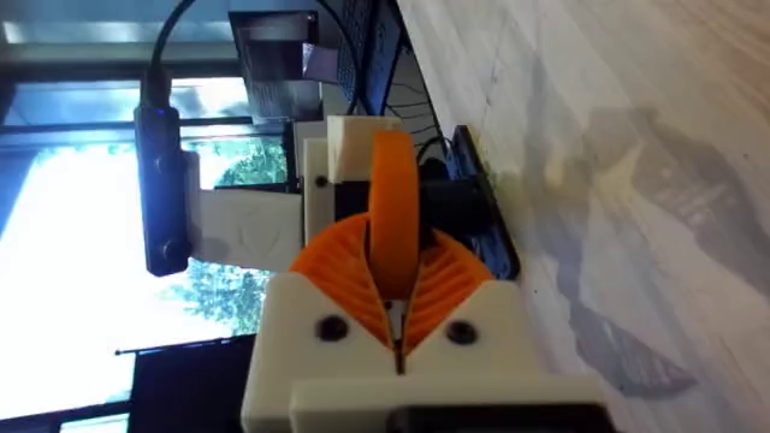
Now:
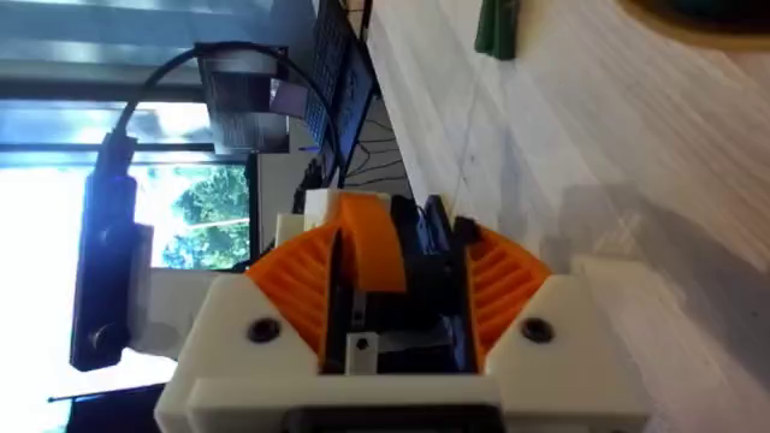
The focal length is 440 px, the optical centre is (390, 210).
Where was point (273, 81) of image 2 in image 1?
[305, 45]
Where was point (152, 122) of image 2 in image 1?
[192, 98]
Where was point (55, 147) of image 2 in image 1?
[106, 125]
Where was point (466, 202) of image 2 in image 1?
[492, 128]
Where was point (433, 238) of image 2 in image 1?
[460, 165]
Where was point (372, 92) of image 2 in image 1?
[401, 42]
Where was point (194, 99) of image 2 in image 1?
[231, 73]
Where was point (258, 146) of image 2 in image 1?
[293, 115]
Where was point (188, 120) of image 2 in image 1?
[226, 97]
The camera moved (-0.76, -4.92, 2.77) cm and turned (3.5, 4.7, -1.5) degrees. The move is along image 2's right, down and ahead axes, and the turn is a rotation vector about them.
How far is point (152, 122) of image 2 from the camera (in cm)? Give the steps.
Same point in image 1: (192, 98)
Lens distortion: small
Corrected for the turn = (192, 98) rotated by (-3.5, -4.7, 1.5) degrees = (153, 117)
Disparity in y = 117 - 122 = -5 px, too small to triangulate
Depth ≈ 329.2 cm
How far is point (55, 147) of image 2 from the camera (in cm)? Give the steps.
Same point in image 1: (106, 125)
Lens distortion: small
Corrected for the turn = (106, 125) rotated by (-3.5, -4.7, 1.5) degrees = (58, 140)
Disparity in y = 140 - 147 = -7 px, too small to triangulate
Depth ≈ 316.0 cm
